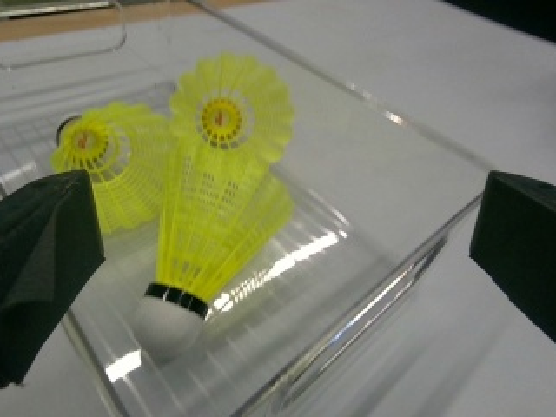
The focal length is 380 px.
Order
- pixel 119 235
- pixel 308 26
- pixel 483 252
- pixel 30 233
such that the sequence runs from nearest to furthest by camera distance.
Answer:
1. pixel 30 233
2. pixel 483 252
3. pixel 119 235
4. pixel 308 26

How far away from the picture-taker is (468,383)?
0.167 meters

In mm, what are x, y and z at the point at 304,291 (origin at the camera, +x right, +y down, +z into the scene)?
(13, 41, 188)

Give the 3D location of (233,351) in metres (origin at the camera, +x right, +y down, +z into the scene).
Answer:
(-0.019, 0.061, 0.160)

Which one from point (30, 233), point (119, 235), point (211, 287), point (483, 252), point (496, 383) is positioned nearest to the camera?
point (30, 233)

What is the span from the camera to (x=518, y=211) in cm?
7.9

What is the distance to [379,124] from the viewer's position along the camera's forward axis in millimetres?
188

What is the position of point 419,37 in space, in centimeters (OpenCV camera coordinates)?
(18.7, -22.7, 50.1)

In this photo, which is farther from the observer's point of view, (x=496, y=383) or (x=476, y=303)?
(x=476, y=303)

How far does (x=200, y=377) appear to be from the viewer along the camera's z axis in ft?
0.493

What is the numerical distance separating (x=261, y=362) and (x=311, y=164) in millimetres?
144

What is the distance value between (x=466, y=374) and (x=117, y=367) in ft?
0.495

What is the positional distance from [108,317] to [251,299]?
2.51 inches

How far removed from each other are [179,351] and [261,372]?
3.7 centimetres

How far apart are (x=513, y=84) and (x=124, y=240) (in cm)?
45.0

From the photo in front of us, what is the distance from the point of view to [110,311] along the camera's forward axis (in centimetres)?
16.3

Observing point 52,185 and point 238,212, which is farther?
point 238,212

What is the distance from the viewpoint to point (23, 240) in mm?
61

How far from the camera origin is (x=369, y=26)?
0.499 meters

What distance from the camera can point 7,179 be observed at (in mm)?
208

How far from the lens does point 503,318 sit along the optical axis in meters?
0.195

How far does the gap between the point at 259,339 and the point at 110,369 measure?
0.062 meters
